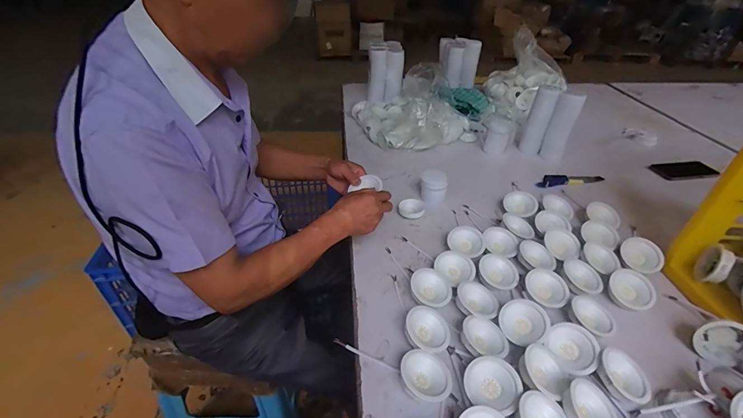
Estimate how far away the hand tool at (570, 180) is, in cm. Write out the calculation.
Edge pixels: (535, 184), (602, 177)
True span across the view ≈ 17.7 cm
Span in the image = √((602 − 535)² + (184 − 177)²) = 67 px
Focal length ≈ 350 px
Distance from the camera = focal length × true span ÷ span in the image = 350 × 17.7 ÷ 67 = 92.5 cm
